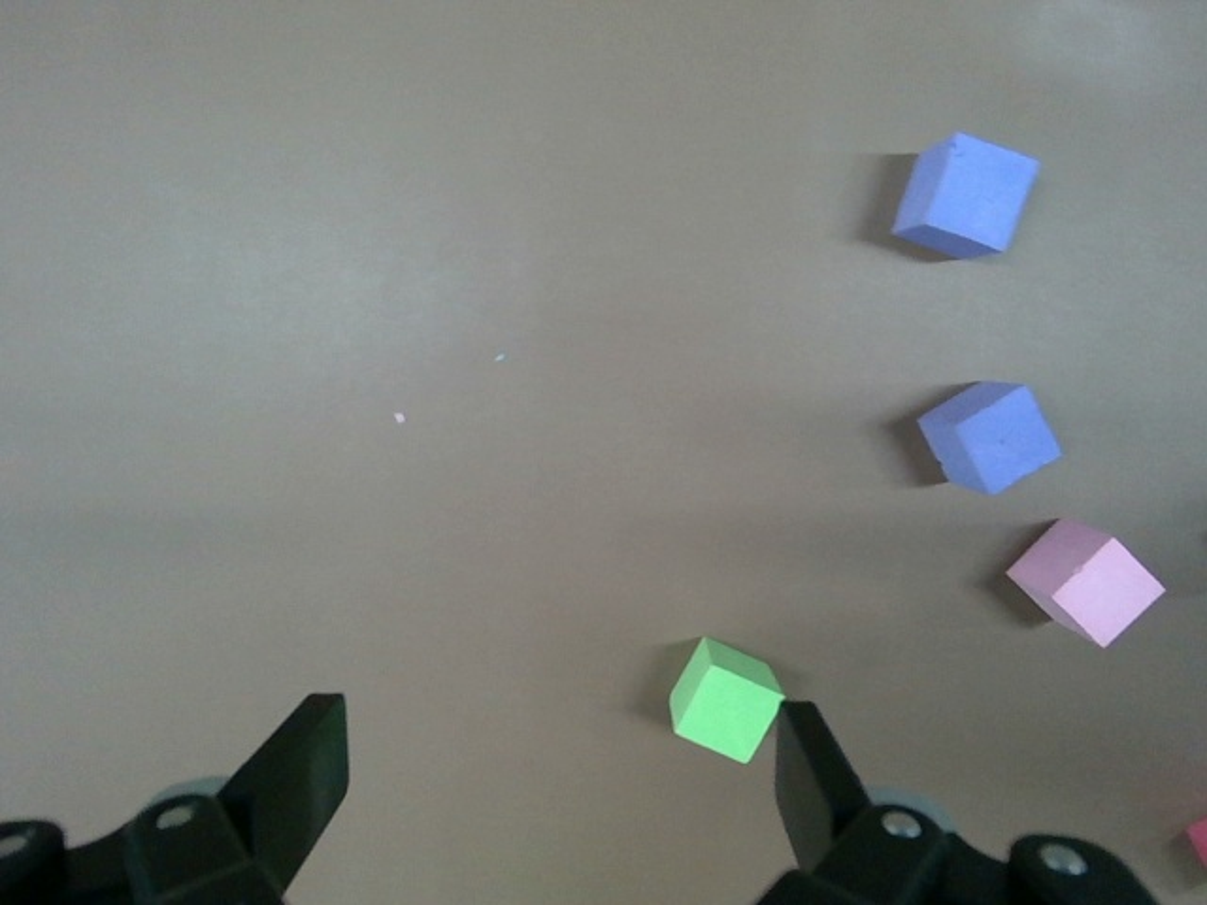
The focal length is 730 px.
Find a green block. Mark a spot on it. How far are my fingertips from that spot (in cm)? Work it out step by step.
Where the fingertips would meet: at (563, 736), depth ≈ 16.4 cm
Green block: at (727, 696), depth ≈ 53.6 cm
Ahead = object depth - fingertip depth = 53.6 - 16.4 = 37.2 cm
Right of the fingertips ≈ 9.7 cm
Down from the fingertips ≈ 11.1 cm
Straight-line distance = √(ahead² + right² + down²) = √(37.2² + 9.7² + 11.1²) = 40.0 cm
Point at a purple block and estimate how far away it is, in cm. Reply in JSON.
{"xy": [1079, 574], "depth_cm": 52.5}
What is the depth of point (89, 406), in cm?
55.3
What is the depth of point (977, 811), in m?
0.621
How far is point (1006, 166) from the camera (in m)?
0.481
